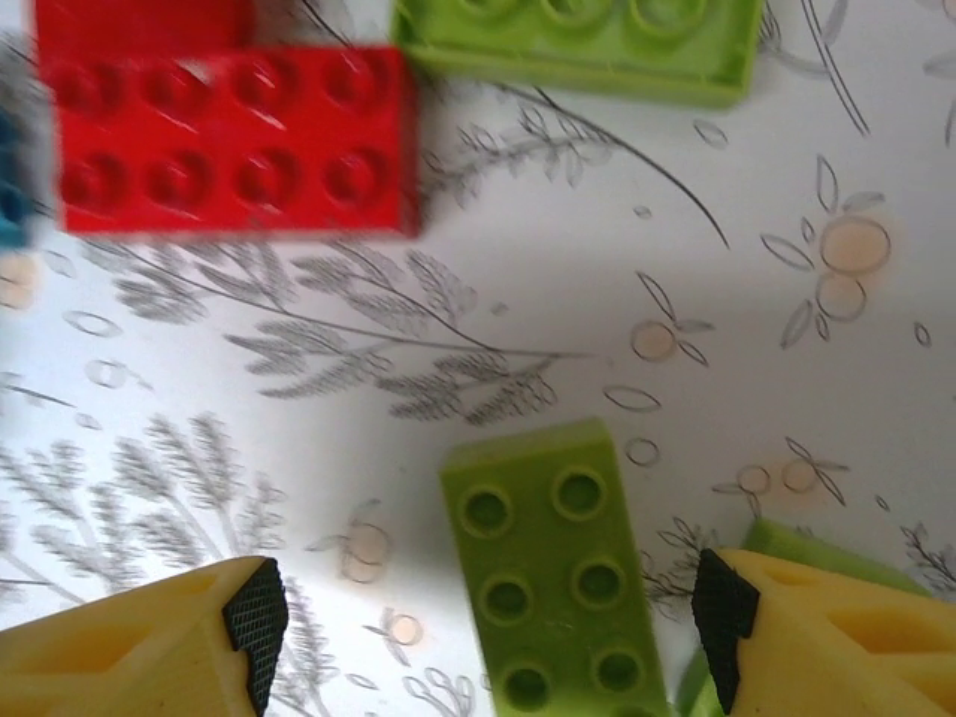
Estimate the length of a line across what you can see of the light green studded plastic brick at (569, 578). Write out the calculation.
Actual span ~ 3.0 cm
Endpoints: (470, 601), (638, 564)
Span in the image = sqrt((638 - 470)**2 + (601 - 564)**2) = 172 px
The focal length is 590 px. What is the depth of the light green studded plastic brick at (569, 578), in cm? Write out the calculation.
Depth = focal length * actual span / span in the image = 590 * 3.0 / 172 = 10.3 cm
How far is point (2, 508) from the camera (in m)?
0.132
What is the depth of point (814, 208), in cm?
11.2
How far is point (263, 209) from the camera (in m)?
0.100
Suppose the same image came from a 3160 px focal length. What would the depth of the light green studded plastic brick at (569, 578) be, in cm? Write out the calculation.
Depth = focal length * actual span / span in the image = 3160 * 3.0 / 172 = 55.1 cm
